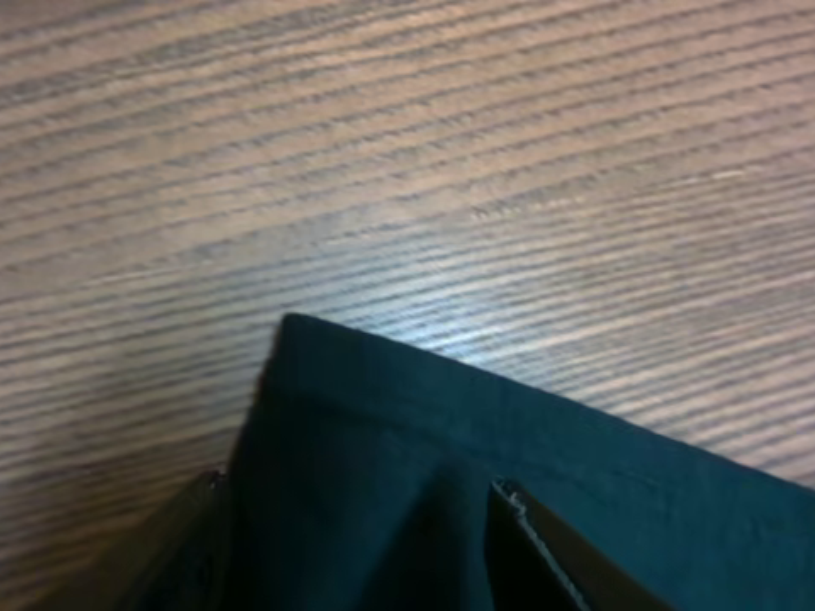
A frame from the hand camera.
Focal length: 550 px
Follow the gripper's pointing line: does it get within 0.02 meters of the dark fabric located at (386, 430)? Yes.
Along the gripper's pointing direction, would the dark fabric located at (386, 430) lie beyond a 0.01 meters advance? Yes.
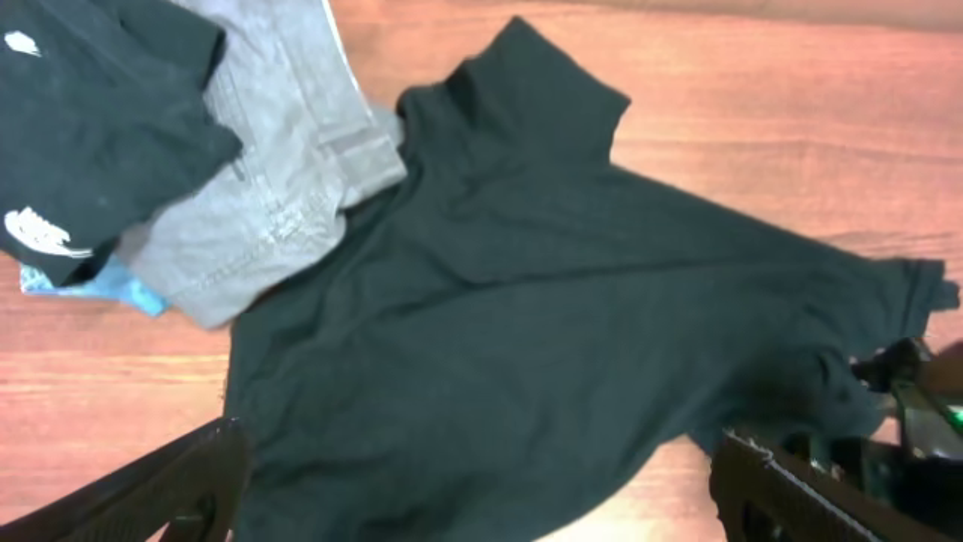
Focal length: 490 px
Along the gripper's pointing direction, would the grey cloth located at (235, 238) lie beyond a 0.6 meters advance? No.
